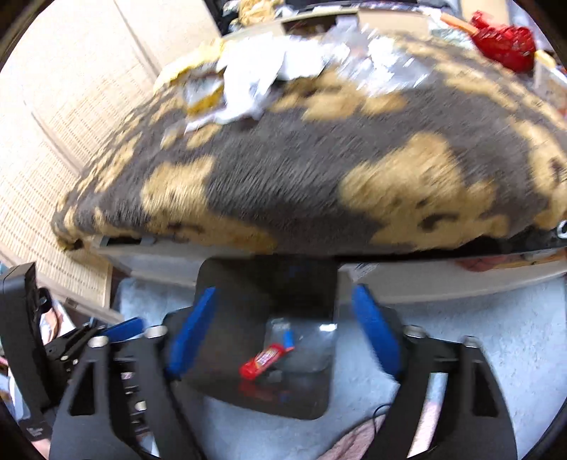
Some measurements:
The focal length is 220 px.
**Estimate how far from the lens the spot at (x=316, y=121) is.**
13.4 centimeters

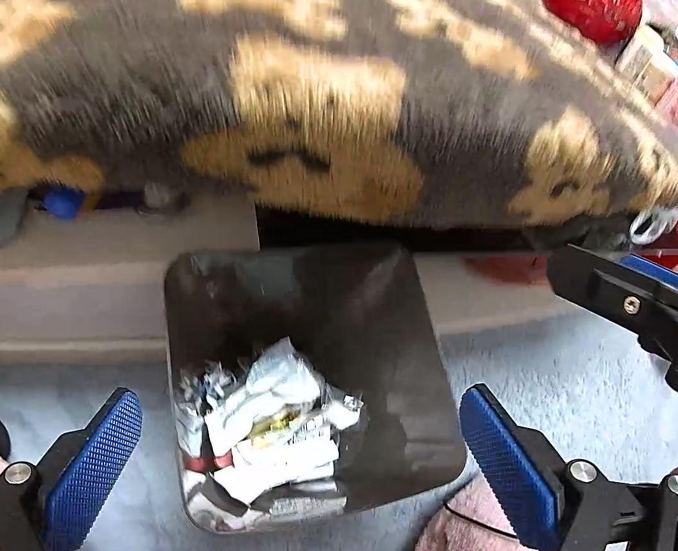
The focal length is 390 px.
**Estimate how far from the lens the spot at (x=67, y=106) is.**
12.0 centimeters

